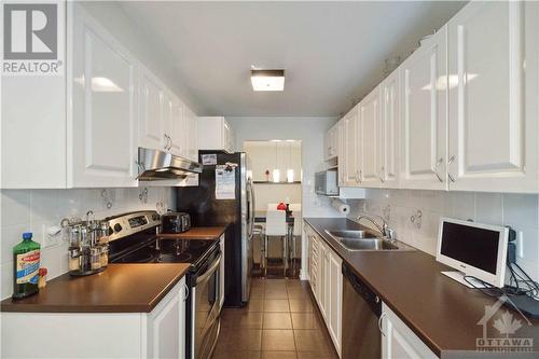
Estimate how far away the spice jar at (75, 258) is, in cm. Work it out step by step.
Edge pixels: (74, 248), (74, 271)
Real size ≈ 11.8 cm
Apparent size = 271 - 248 = 23 px
Focal length ≈ 270 px
Distance from the camera = focal length * real size / apparent size = 270 * 11.8 / 23 = 138.5 cm
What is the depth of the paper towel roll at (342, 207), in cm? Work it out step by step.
Edge pixels: (331, 201), (350, 211)
Real size ≈ 29.4 cm
Apparent size = sqrt((350 - 331)^2 + (211 - 201)^2) = 21 px
Distance from the camera = focal length * real size / apparent size = 270 * 29.4 / 21 = 378.0 cm
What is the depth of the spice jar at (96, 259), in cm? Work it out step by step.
Edge pixels: (95, 246), (95, 270)
Real size ≈ 13.1 cm
Apparent size = 270 - 246 = 24 px
Distance from the camera = focal length * real size / apparent size = 270 * 13.1 / 24 = 147.4 cm
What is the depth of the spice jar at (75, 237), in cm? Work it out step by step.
Edge pixels: (75, 225), (74, 247)
Real size ≈ 11.7 cm
Apparent size = sqrt((75 - 74)^2 + (247 - 225)^2) = 22 px
Distance from the camera = focal length * real size / apparent size = 270 * 11.7 / 22 = 143.6 cm
